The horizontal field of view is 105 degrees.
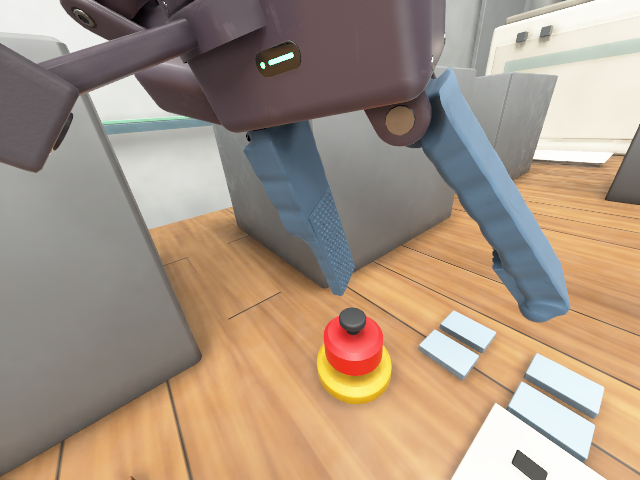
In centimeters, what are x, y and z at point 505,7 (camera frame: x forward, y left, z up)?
(277.6, -210.8, 264.2)

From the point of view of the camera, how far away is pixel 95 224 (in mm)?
287

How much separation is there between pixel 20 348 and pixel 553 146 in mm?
2627

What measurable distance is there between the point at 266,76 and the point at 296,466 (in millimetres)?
392

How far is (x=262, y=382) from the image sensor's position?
393 millimetres

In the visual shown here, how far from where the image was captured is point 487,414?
32.9cm

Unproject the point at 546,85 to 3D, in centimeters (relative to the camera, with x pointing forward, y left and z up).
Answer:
(111.7, -103.6, 70.7)

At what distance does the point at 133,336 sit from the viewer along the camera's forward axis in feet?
1.153

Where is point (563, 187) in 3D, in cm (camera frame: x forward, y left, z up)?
(110.8, -110.5, 23.8)

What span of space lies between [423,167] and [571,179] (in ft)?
3.546

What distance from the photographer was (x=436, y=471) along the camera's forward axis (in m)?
0.281

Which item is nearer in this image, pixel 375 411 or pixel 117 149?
pixel 375 411

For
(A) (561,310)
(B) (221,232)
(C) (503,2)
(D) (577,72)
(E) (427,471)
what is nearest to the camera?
(A) (561,310)

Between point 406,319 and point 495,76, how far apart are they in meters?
0.982

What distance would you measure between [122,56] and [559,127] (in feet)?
8.097

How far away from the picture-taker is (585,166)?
1.395 meters

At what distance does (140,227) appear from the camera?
316 mm

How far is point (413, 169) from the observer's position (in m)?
0.661

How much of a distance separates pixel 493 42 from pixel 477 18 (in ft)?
4.210

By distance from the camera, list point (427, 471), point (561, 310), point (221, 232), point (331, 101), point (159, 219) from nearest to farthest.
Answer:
1. point (331, 101)
2. point (561, 310)
3. point (427, 471)
4. point (221, 232)
5. point (159, 219)

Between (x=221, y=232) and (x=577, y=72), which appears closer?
(x=221, y=232)

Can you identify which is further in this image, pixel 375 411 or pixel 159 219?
pixel 159 219

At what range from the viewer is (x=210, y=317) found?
1.754ft
